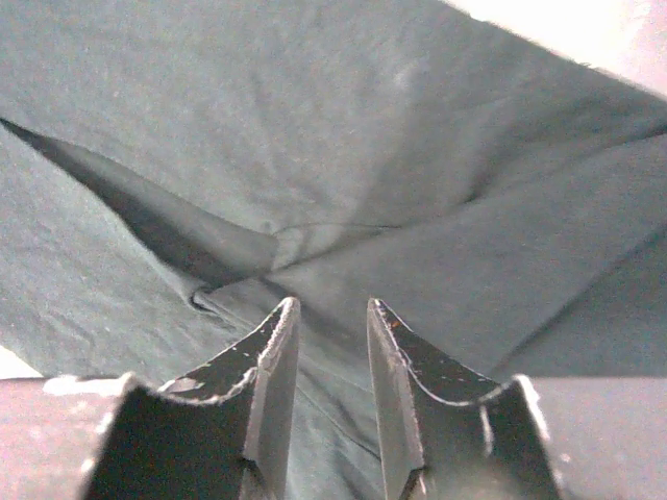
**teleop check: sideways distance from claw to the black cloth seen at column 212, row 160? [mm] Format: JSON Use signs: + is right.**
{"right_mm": -56}

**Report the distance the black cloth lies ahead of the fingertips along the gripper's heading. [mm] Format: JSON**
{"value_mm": 73}

